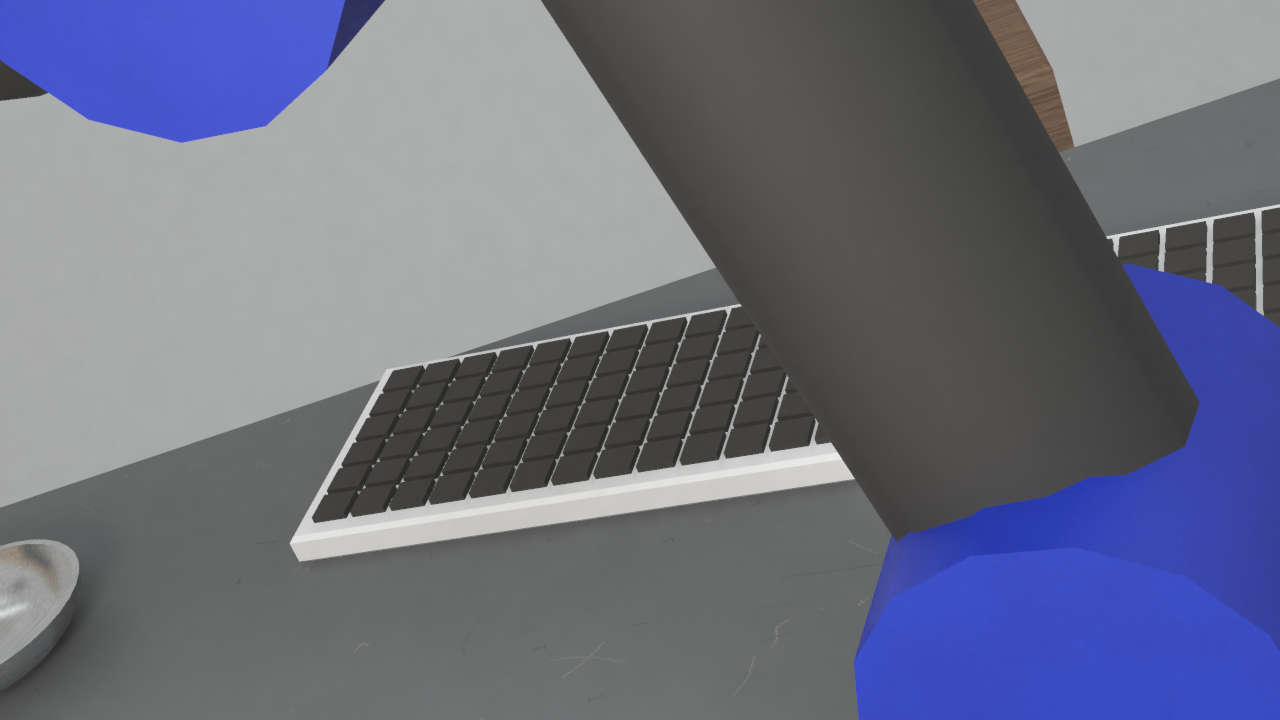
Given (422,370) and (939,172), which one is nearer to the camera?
(939,172)

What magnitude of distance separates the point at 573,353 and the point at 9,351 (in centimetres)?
247.5

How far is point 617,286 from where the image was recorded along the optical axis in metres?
2.732

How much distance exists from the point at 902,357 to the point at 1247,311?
0.101m

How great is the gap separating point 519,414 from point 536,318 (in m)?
1.812

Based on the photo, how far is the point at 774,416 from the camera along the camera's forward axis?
860 millimetres

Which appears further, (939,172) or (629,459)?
(629,459)

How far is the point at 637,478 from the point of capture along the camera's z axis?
0.857 meters

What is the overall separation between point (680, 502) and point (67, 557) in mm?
287

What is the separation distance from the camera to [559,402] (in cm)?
92.4

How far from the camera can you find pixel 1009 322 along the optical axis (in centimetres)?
37.7

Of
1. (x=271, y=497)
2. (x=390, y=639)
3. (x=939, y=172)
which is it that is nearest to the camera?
(x=939, y=172)

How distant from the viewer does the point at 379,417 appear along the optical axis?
97.0cm

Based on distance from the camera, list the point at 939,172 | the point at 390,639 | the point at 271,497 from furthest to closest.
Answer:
the point at 271,497, the point at 390,639, the point at 939,172

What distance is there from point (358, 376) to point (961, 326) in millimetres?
2437

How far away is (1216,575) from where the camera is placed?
14.82 inches

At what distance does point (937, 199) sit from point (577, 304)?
7.765 feet

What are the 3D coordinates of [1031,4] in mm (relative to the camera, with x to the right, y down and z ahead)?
(551, -500, 3009)

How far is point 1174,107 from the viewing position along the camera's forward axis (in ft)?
8.575

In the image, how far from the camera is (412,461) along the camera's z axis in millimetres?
926

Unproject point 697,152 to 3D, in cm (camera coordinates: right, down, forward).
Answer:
(1.0, -3.6, 36.8)

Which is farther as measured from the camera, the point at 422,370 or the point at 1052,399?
the point at 422,370

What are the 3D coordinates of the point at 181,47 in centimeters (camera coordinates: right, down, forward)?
(-8.3, -5.7, 38.7)
